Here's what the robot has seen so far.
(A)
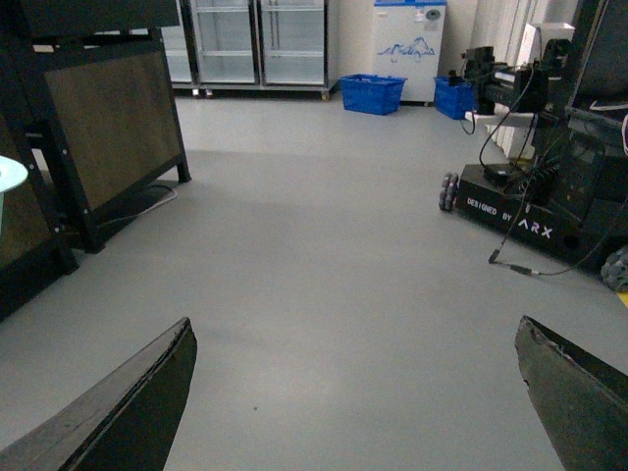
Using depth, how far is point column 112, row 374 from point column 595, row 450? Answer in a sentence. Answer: In the real scene, point column 112, row 374 and point column 595, row 450 are separated by 9.3 cm, point to point.
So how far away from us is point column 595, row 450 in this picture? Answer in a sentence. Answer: Relative to the camera, point column 595, row 450 sits at a depth of 7.3 cm.
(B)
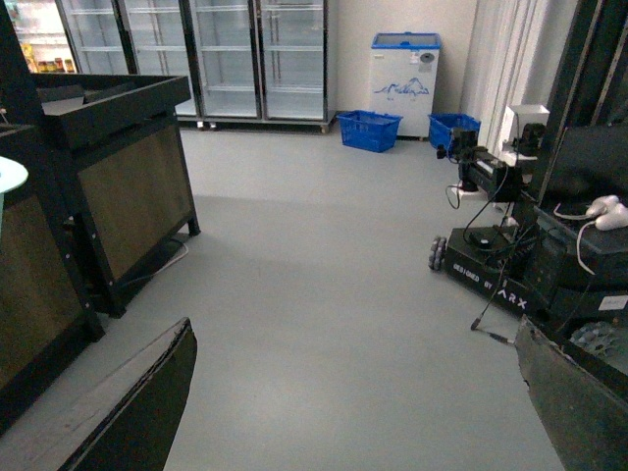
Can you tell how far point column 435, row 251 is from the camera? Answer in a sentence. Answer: From the viewpoint of this photo, point column 435, row 251 is 158.8 cm away.
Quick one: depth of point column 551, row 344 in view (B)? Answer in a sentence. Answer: From the lens, point column 551, row 344 in view (B) is about 8.7 cm away.
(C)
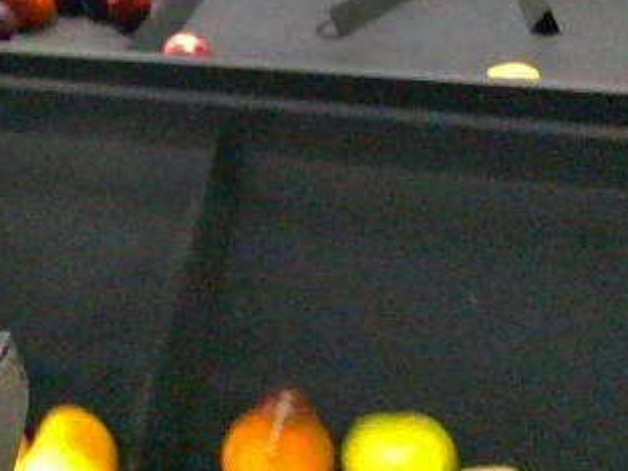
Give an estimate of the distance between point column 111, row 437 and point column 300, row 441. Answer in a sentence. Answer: The segment joining point column 111, row 437 and point column 300, row 441 has a length of 15.4 cm.
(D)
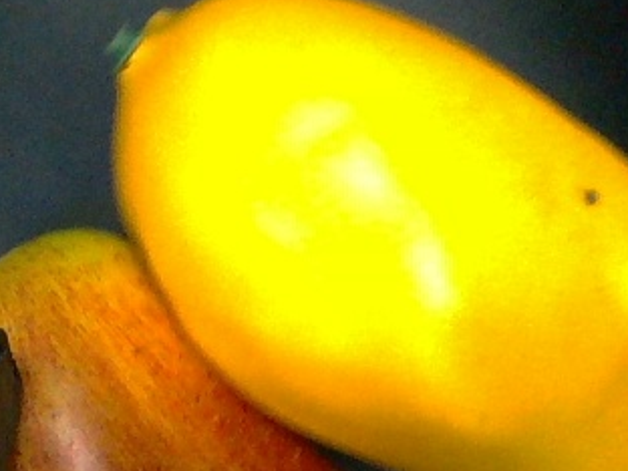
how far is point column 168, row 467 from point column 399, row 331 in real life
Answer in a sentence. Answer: Point column 399, row 331 and point column 168, row 467 are 3.3 cm apart.
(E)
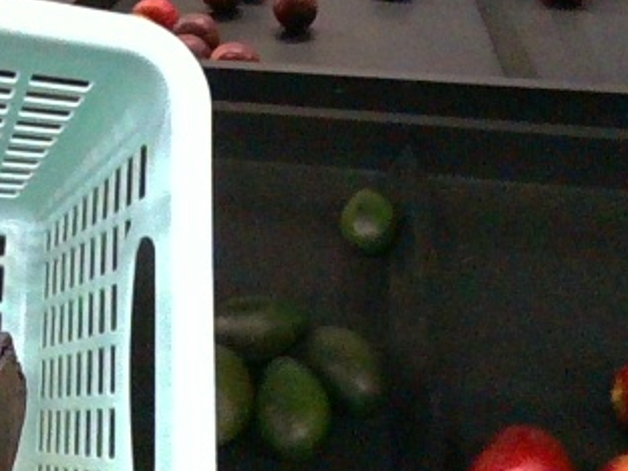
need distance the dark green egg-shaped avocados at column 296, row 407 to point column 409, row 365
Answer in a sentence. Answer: A string stretched from the dark green egg-shaped avocados at column 296, row 407 to point column 409, row 365 would measure 11.0 cm.
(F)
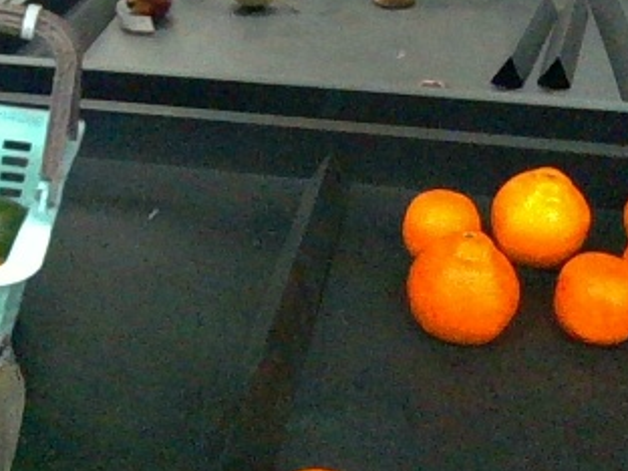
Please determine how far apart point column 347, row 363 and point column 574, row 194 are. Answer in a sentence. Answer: Point column 347, row 363 and point column 574, row 194 are 28.4 cm apart.
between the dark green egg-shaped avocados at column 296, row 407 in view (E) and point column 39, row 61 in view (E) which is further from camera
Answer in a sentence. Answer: Comparing point column 39, row 61 in view (E) and the dark green egg-shaped avocados at column 296, row 407 in view (E), the more distant object is the dark green egg-shaped avocados at column 296, row 407 in view (E).
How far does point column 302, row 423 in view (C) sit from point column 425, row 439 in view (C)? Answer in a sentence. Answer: The real-world distance between point column 425, row 439 in view (C) and point column 302, row 423 in view (C) is approximately 8.4 cm.
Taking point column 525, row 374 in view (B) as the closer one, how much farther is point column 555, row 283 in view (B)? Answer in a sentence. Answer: The camera's distance to point column 555, row 283 in view (B) is greater than its distance to point column 525, row 374 in view (B) by 92.6 cm.
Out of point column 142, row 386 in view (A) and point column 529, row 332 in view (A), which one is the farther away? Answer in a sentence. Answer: Of point column 142, row 386 in view (A) and point column 529, row 332 in view (A), the one sitting further away is point column 529, row 332 in view (A).
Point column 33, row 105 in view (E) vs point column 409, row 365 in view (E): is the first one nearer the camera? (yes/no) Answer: yes
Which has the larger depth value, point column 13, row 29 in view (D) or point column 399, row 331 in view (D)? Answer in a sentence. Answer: Checking point column 13, row 29 in view (D) against point column 399, row 331 in view (D), the farther from the camera turns out to be point column 13, row 29 in view (D).
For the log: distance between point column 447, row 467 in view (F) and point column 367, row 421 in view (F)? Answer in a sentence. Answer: The segment joining point column 447, row 467 in view (F) and point column 367, row 421 in view (F) has a length of 7.3 cm.
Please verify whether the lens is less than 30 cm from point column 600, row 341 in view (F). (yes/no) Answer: no
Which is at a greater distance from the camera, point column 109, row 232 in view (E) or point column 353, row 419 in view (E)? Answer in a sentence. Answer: Checking point column 109, row 232 in view (E) against point column 353, row 419 in view (E), the farther from the camera turns out to be point column 353, row 419 in view (E).
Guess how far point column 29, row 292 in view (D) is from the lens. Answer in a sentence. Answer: The depth of point column 29, row 292 in view (D) is 10.5 cm.
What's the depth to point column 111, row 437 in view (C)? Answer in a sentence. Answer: Point column 111, row 437 in view (C) lies at roughly 61.0 cm from the camera.
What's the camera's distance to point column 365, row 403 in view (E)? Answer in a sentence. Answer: The camera is separated from point column 365, row 403 in view (E) by 68.3 cm.
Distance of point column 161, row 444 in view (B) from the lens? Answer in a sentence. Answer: Point column 161, row 444 in view (B) has a depth from the camera of 8.4 cm.
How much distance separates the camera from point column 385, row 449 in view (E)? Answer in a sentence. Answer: Relative to the camera, point column 385, row 449 in view (E) sits at a depth of 66.3 cm.
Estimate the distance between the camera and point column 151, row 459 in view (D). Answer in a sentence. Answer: The range from the camera to point column 151, row 459 in view (D) is 9.8 cm.
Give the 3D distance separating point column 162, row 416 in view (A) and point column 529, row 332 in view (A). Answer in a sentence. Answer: Measured point to point, point column 162, row 416 in view (A) and point column 529, row 332 in view (A) are 8.8 cm apart.
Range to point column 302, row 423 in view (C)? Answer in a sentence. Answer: The photo places point column 302, row 423 in view (C) at a depth of 56.6 cm.
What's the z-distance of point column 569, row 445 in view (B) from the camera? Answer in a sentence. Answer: Point column 569, row 445 in view (B) lies at roughly 8.2 cm from the camera.
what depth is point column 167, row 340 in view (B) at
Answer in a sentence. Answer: The estimated depth of point column 167, row 340 in view (B) from the camera is 8.8 cm.
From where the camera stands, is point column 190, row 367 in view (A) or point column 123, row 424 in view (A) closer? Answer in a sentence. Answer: Comparing point column 190, row 367 in view (A) with point column 123, row 424 in view (A), the nearer to the camera is point column 123, row 424 in view (A).
